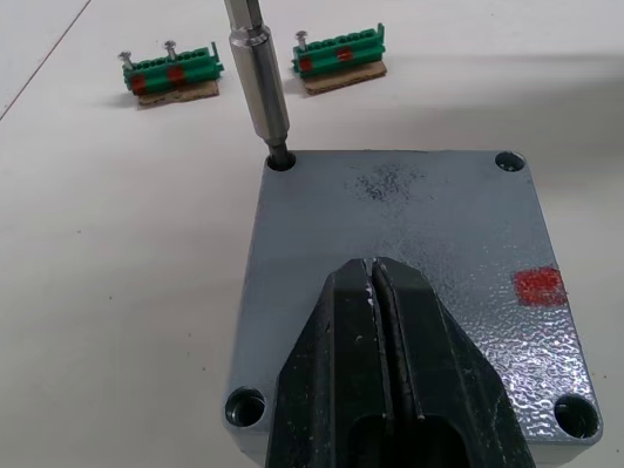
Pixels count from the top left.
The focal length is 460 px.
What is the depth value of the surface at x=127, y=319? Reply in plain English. 168 mm from the camera.
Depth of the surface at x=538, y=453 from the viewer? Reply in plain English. 85 mm or so.
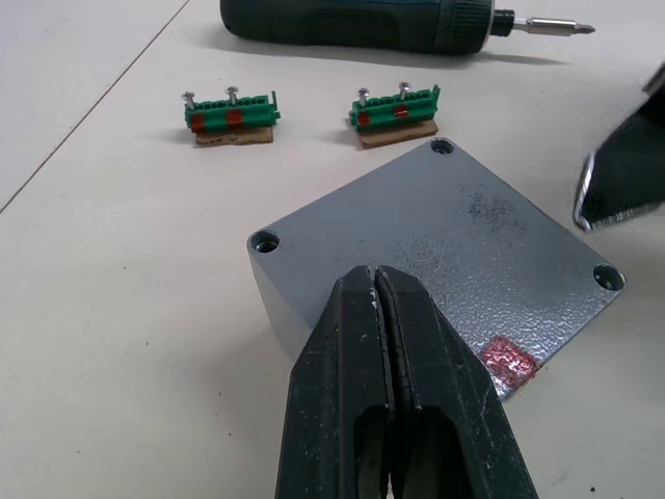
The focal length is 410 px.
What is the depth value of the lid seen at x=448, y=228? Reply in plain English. 119 mm from the camera.
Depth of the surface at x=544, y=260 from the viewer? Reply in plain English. 112 mm or so.
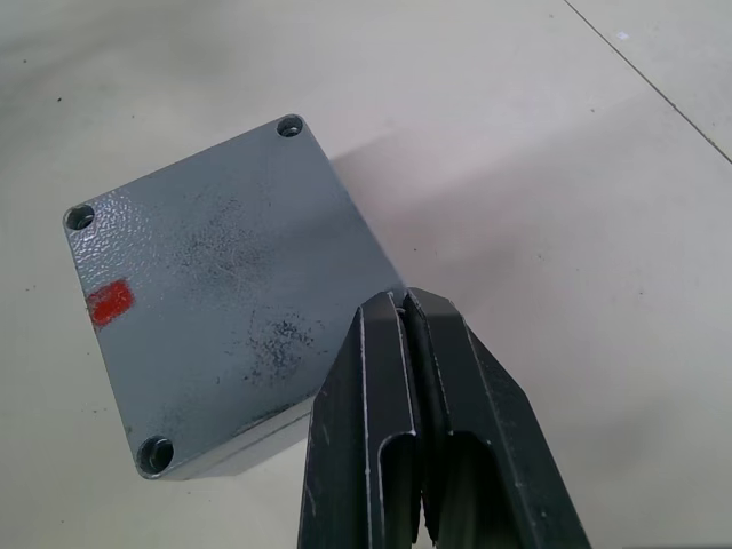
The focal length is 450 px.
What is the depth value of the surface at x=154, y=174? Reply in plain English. 120 mm from the camera.
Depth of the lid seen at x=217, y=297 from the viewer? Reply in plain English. 106 mm or so.
